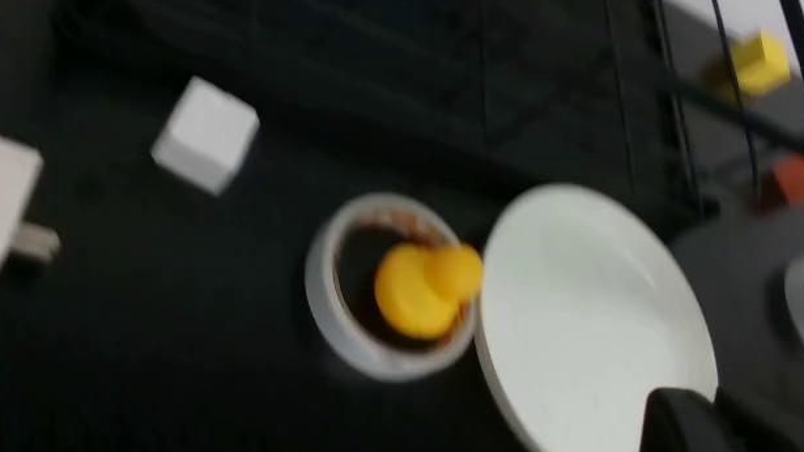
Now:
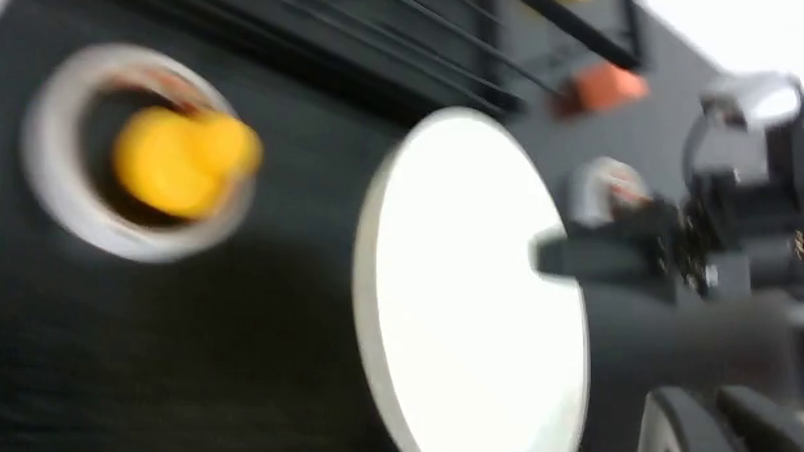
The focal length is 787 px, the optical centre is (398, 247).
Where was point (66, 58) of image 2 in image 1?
[324, 209]
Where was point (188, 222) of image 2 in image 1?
[429, 345]
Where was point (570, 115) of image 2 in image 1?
[769, 209]
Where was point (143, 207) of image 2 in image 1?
[392, 332]
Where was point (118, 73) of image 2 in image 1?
[368, 217]
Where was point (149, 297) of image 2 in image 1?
[402, 413]
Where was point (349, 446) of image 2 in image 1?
out of view
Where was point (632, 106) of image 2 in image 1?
out of view
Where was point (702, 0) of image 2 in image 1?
out of view
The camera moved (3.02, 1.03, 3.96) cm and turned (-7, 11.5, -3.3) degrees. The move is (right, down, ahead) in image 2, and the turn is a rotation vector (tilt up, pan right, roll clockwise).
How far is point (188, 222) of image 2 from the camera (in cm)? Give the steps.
Same point in image 1: (429, 345)
Lens distortion: small
With the camera's turn undone = (429, 345) rotated by (7, -11.5, 3.3) degrees = (267, 246)
Shift in x = 267 - 188 = 79 px
Pixels from centre = 267 - 398 = -131 px
Depth = (focal length * move right - pixels from centre * move ahead) / shift = (787 * 3.02 - (-131) * 3.96) / 79 = (2376.74 - (-518.76)) / 79 = 2895.5 / 79 = 36.7 cm
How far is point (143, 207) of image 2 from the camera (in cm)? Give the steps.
Same point in image 1: (392, 332)
Lens distortion: small
With the camera's turn undone = (392, 332) rotated by (7, -11.5, 3.3) degrees = (230, 231)
Shift in x = 230 - 143 = 87 px
Pixels from centre = 230 - 398 = -168 px
Depth = (focal length * move right - pixels from centre * move ahead) / shift = (787 * 3.02 - (-168) * 3.96) / 87 = (2376.74 - (-665.28)) / 87 = 3042.02 / 87 = 35.0 cm
